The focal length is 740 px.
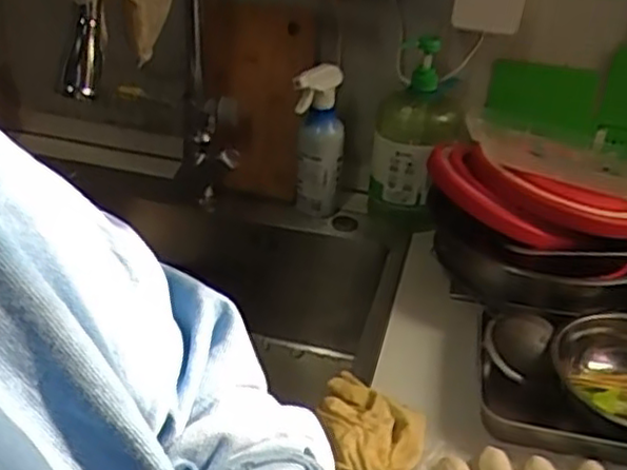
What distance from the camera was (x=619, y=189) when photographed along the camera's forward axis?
89.8cm

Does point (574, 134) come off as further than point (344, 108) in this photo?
No

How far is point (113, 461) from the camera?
22.5 centimetres

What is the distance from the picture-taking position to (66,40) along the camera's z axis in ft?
3.892

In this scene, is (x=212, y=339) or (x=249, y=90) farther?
(x=249, y=90)

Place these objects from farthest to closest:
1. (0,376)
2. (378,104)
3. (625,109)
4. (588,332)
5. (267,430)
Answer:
(378,104)
(625,109)
(588,332)
(267,430)
(0,376)

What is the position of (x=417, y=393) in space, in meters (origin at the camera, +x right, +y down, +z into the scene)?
(0.136, 0.207, 0.962)

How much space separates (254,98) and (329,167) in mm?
180

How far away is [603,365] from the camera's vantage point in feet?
2.721

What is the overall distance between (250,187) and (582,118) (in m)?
0.515

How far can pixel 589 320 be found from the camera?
842 millimetres

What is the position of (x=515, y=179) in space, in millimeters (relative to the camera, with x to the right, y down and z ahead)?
(241, -66, 879)

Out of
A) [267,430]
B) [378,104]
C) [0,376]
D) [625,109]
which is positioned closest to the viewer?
[0,376]

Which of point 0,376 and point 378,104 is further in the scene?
point 378,104

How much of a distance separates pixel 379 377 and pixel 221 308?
2.223 feet

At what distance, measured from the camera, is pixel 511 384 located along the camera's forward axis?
81.0 cm

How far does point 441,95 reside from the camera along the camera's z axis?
1.028 metres

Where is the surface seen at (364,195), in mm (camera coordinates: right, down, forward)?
(80, -62, 1162)

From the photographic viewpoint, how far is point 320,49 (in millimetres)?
1119

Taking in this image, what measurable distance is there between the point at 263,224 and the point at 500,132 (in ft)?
1.199

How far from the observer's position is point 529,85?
96.6 cm

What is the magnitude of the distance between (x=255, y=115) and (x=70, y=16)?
33.0 centimetres

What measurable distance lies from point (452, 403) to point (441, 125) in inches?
14.78
